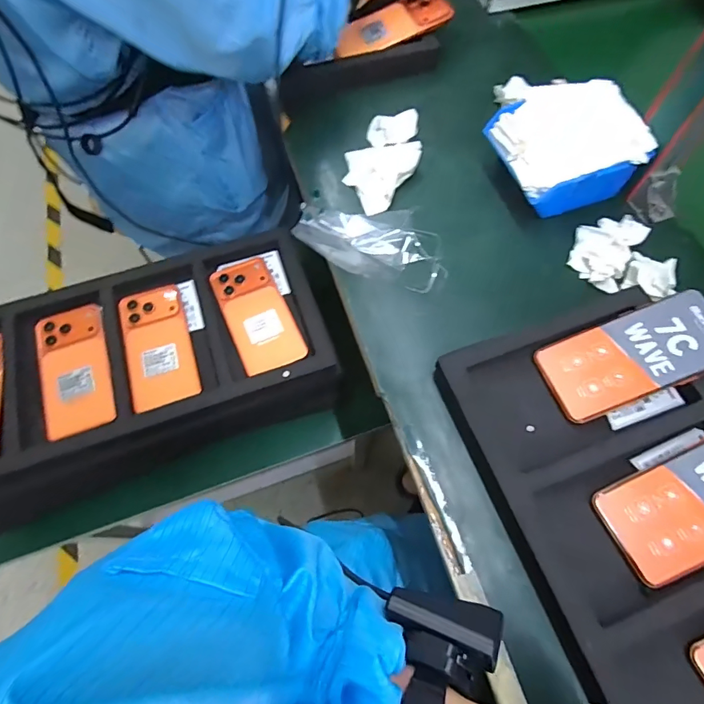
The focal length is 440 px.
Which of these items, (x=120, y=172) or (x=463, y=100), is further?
(x=120, y=172)

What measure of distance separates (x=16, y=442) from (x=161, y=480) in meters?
0.216

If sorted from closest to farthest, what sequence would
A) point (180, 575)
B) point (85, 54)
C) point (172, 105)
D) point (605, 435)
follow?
point (180, 575) < point (605, 435) < point (85, 54) < point (172, 105)

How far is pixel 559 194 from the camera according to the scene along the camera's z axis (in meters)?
0.451

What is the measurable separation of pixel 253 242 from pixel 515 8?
513 mm

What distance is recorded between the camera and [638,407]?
39.9cm

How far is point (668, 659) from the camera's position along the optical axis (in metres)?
0.319

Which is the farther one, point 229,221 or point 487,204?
point 229,221

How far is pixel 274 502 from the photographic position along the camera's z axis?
1079mm

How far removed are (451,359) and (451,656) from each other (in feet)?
0.745

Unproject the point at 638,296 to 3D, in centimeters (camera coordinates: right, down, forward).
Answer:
(27.6, -5.4, 42.1)

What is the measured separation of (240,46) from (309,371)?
0.364 m

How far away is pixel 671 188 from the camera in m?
0.478

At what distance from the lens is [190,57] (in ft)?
1.593

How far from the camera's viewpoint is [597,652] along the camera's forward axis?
0.314m

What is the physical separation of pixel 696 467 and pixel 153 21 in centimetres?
66.6

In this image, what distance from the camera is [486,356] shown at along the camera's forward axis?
409mm

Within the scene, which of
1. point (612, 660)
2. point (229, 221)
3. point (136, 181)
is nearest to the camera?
point (612, 660)

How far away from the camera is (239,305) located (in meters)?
0.564

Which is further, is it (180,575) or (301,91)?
(301,91)

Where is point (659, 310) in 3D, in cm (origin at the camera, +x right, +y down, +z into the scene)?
(28.3, -3.8, 40.1)

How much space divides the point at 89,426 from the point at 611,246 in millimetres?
599

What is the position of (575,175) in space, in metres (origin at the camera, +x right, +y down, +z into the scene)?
(0.230, -0.181, 0.447)
